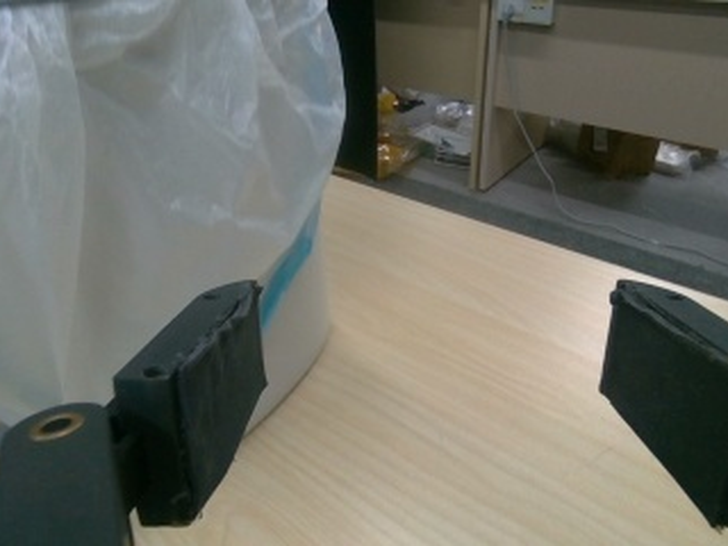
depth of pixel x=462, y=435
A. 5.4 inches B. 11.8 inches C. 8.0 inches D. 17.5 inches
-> B. 11.8 inches
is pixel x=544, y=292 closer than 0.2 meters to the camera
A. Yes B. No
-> B. No
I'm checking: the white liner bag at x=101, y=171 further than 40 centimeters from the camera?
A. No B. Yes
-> A. No
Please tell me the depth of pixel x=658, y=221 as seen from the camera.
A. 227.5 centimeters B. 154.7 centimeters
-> B. 154.7 centimeters
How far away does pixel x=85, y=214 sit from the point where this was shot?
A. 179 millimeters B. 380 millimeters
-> A. 179 millimeters
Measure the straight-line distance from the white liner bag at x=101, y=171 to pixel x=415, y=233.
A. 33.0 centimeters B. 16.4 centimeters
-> A. 33.0 centimeters
